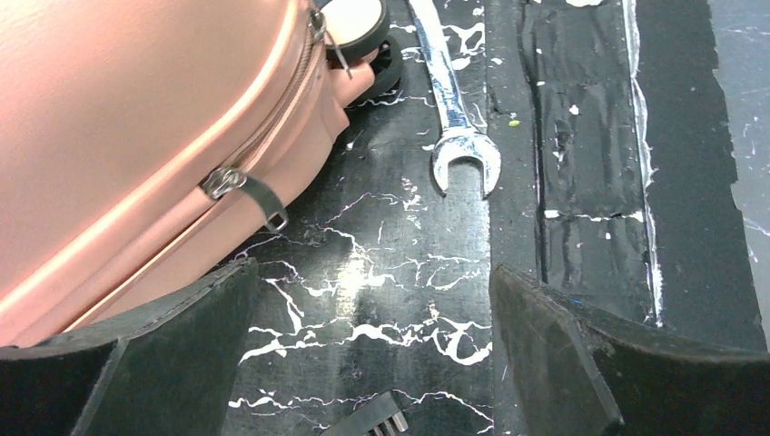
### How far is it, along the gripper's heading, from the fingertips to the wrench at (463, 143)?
13.1 centimeters

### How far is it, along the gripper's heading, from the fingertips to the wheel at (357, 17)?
17.3 centimeters

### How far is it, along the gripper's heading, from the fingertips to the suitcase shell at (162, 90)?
4.2 centimeters

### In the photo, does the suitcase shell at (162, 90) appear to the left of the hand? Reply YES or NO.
YES

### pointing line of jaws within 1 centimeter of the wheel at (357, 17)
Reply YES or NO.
NO

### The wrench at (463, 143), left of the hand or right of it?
right

